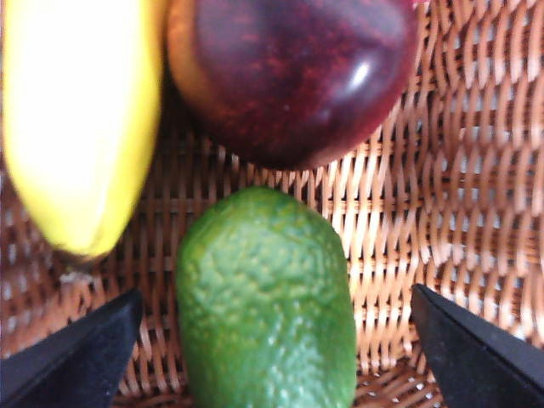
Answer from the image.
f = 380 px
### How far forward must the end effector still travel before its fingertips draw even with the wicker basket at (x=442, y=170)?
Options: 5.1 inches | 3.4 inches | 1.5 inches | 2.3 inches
1.5 inches

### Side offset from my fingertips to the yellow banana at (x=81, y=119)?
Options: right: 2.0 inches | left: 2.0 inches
left: 2.0 inches

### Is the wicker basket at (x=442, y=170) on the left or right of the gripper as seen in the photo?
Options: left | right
right

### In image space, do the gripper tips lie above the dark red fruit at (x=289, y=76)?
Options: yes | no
no

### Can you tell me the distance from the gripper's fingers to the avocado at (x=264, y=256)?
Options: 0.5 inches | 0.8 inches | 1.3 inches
1.3 inches

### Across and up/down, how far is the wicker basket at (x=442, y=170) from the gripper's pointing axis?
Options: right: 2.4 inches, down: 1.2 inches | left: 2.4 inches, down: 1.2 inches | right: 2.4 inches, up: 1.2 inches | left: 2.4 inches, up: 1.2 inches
right: 2.4 inches, up: 1.2 inches

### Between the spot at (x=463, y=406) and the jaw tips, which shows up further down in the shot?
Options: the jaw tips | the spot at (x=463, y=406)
the spot at (x=463, y=406)

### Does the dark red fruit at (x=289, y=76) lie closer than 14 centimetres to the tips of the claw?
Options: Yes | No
Yes

